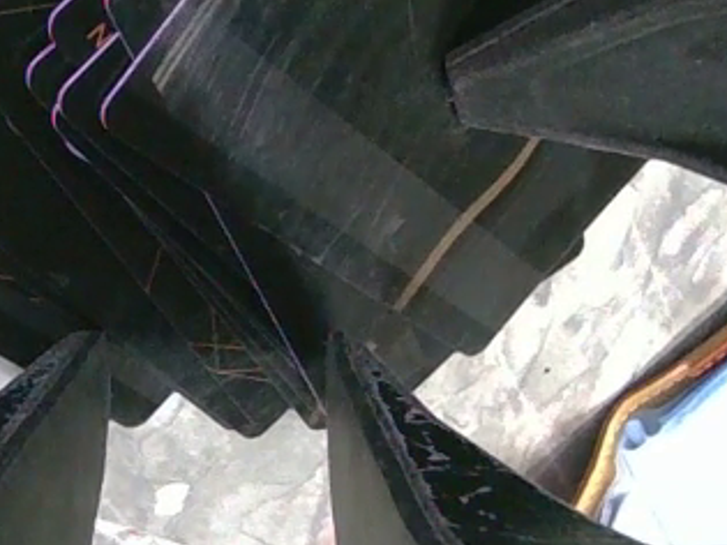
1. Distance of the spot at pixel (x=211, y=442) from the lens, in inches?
6.7 in.
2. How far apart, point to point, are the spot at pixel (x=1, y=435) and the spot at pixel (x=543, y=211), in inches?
3.6 in.
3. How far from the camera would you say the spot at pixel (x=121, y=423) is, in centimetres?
15.6 cm.
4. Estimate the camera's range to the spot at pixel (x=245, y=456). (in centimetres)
17.7 cm.
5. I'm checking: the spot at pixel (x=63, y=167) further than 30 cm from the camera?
Nope.
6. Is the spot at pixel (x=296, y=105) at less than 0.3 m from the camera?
Yep.
